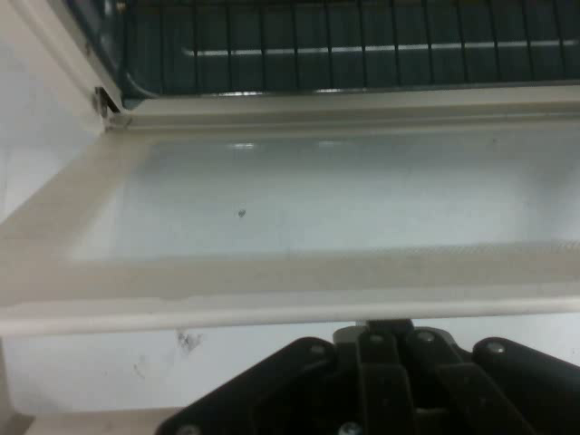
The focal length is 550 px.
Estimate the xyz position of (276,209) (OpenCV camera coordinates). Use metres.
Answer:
(-0.010, -0.005, 0.409)

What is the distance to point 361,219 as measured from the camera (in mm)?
410

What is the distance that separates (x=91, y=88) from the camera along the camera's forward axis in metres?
0.320

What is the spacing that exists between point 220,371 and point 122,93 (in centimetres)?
19.9

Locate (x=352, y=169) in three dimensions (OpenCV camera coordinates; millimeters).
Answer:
(48, -37, 419)

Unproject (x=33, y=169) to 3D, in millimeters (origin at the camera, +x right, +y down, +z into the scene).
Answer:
(-192, -36, 413)

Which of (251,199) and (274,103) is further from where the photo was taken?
(251,199)

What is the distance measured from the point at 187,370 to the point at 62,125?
0.679 ft

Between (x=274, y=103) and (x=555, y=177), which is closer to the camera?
(x=274, y=103)

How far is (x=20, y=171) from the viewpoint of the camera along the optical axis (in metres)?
0.413

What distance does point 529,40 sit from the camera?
1.306ft

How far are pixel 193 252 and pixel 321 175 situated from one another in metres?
0.112

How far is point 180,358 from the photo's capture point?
38.8cm

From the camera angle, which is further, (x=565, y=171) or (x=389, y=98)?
(x=565, y=171)

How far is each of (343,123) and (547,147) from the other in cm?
16.8

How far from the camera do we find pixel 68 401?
0.381 meters

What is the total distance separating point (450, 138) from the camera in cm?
42.6

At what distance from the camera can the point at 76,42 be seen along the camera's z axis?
280 mm

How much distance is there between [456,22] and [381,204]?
0.141 meters

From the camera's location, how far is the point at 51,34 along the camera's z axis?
0.865 feet

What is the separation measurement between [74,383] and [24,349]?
0.043 metres
